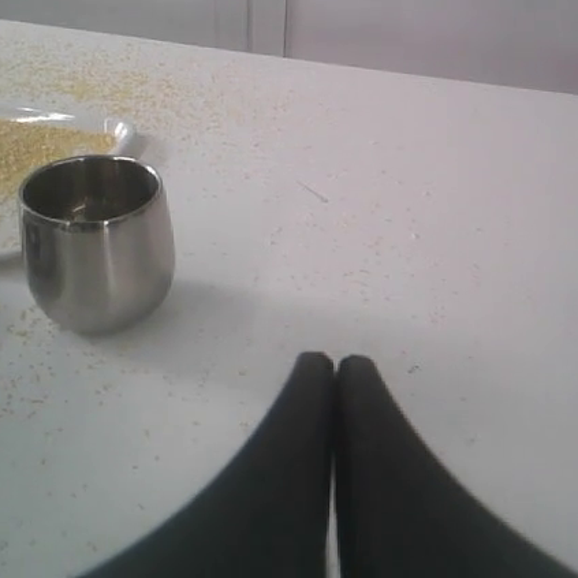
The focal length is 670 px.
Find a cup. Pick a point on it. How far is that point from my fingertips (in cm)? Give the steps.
Where the fingertips would meet: pixel (332, 398), depth: about 12.0 cm
Cup: pixel (93, 209), depth: about 37.9 cm
Forward = object depth - fingertip depth = 37.9 - 12.0 = 25.9 cm
Right of the fingertips: about -13.5 cm
Down from the fingertips: about -3.7 cm
Distance = sqrt(forward^2 + right^2 + down^2) = sqrt(25.9^2 + (-13.5)^2 + (-3.7)^2) = 29.4 cm
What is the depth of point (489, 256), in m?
0.454
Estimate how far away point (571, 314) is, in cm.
41.0
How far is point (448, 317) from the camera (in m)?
0.401
